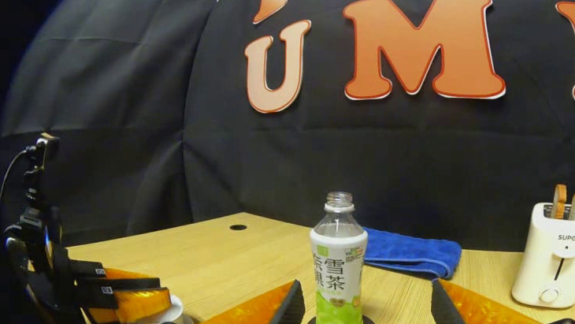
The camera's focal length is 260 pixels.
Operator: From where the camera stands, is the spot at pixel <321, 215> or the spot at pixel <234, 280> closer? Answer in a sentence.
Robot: The spot at pixel <234, 280> is closer.
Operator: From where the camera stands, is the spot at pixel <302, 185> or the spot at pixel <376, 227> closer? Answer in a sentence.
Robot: The spot at pixel <376, 227> is closer.
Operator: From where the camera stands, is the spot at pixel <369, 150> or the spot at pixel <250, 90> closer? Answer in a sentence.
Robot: The spot at pixel <369, 150> is closer.
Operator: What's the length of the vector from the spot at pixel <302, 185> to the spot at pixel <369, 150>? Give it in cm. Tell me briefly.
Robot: About 22.1 cm apart.
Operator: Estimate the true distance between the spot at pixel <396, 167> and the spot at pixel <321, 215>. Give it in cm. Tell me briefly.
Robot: Close to 25.7 cm.
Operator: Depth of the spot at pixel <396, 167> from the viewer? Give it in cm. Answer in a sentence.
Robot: Its depth is about 49.7 cm.
